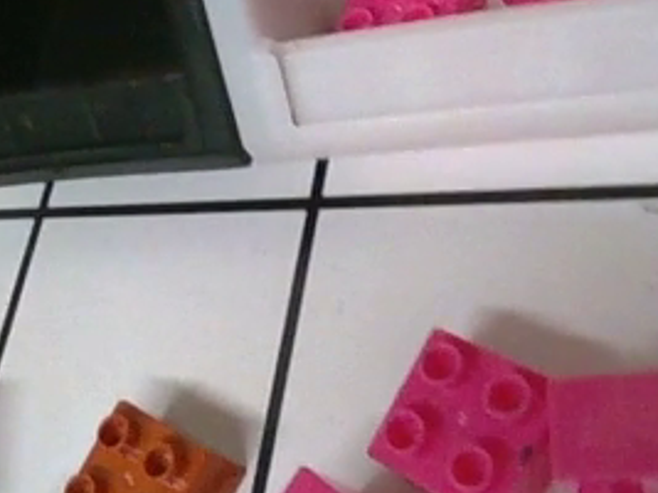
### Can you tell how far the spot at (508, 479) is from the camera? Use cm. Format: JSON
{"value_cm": 19.4}

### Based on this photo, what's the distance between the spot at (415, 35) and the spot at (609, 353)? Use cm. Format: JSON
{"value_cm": 8.0}

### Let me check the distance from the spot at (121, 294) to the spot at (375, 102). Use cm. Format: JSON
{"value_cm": 10.3}

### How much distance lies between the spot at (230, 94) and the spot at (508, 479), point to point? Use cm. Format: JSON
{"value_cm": 10.8}

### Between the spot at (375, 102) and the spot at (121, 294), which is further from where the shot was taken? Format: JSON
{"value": "spot at (121, 294)"}

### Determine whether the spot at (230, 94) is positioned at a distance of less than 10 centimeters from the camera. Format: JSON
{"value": false}

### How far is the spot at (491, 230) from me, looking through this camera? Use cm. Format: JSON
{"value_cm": 24.0}

